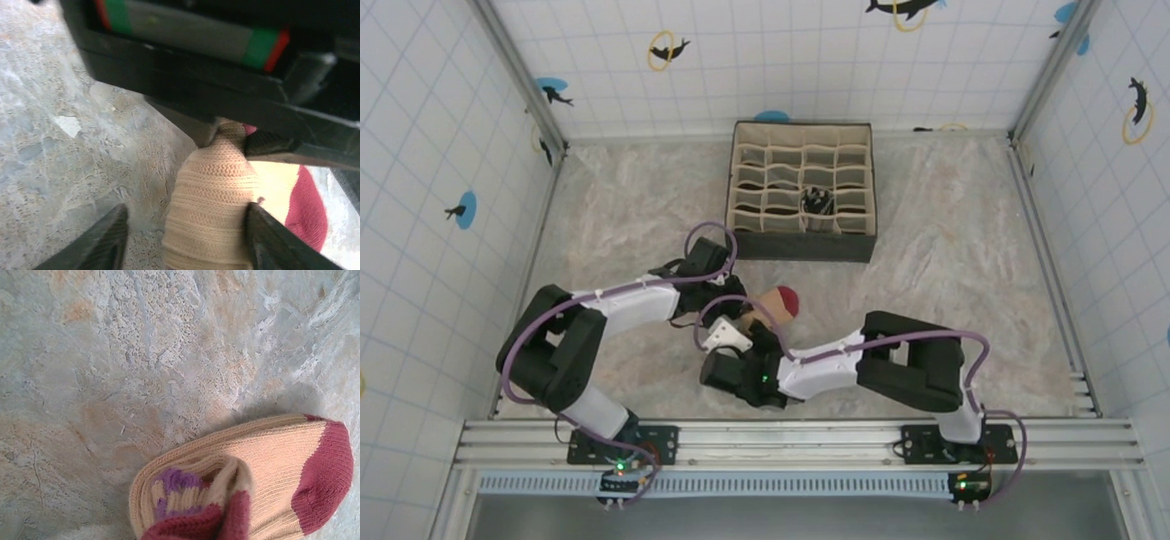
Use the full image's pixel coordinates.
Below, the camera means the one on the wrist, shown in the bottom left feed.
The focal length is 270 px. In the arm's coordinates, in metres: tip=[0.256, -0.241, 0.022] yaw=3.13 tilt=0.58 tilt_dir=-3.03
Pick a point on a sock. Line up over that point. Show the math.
Sock: pixel (268, 469)
Spot straight below the gripper: (158, 503)
Gap right in the picture ≈ 0.051 m
Gap up in the picture ≈ 0.006 m
Picture right, in the arm's axes = (cos(yaw), sin(yaw)) = (cos(3.13), sin(3.13)) = (-1.000, 0.012)
Picture up, in the arm's axes = (-sin(yaw), cos(yaw)) = (-0.012, -1.000)
Move = gap right × picture right + gap up × picture up = 0.051 × (-1.000, 0.012) + 0.006 × (-0.012, -1.000) = (-0.051, -0.005) m
Goal = tip + move = (0.256, -0.241) + (-0.051, -0.005) = (0.205, -0.246) m
Distance to move = √((-0.051)² + (-0.005)²) = 0.051 m
Lined up to begin with (within 0.02 m)? 0.051 ≥ 0.02, so no
